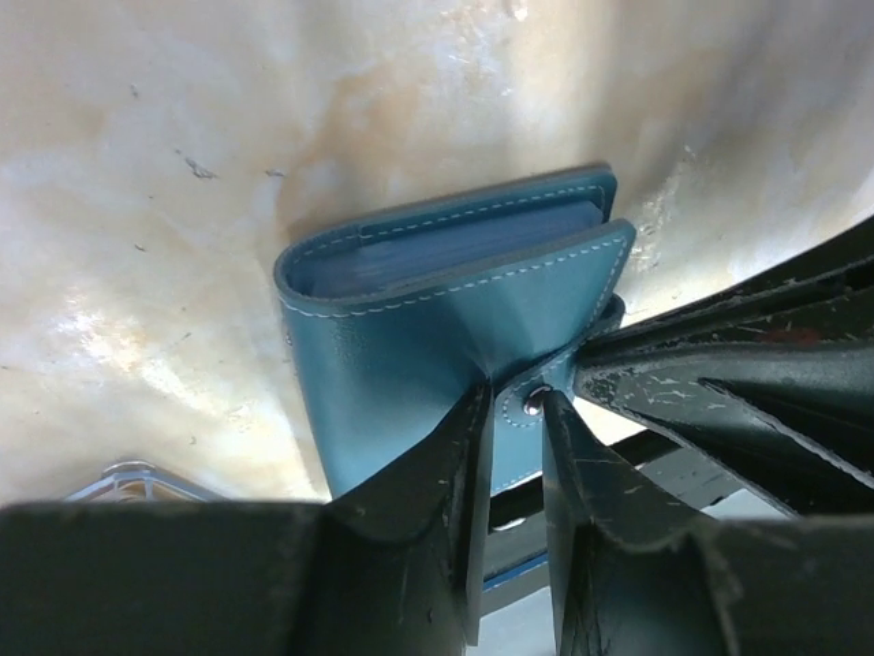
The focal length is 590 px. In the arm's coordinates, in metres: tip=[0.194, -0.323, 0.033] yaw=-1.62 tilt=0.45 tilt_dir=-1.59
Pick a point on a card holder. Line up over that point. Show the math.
Card holder: at (444, 294)
Where the gripper would land: (507, 396)
Error right in the image ≈ -0.013 m
Error up in the image ≈ 0.041 m
Image right, in the arm's axes = (cos(yaw), sin(yaw)) = (cos(-1.62), sin(-1.62)) = (-0.049, -0.999)
Image up, in the arm's axes = (-sin(yaw), cos(yaw)) = (0.999, -0.049)
Move = error right * image right + error up * image up = -0.013 * (-0.049, -0.999) + 0.041 * (0.999, -0.049) = (0.042, 0.011) m
Target = tip + move = (0.194, -0.323) + (0.042, 0.011) = (0.236, -0.312) m
Distance to move = sqrt(0.042^2 + 0.011^2) = 0.043 m
Already lined up (within 0.02 m)? 0.043 >= 0.02, so no
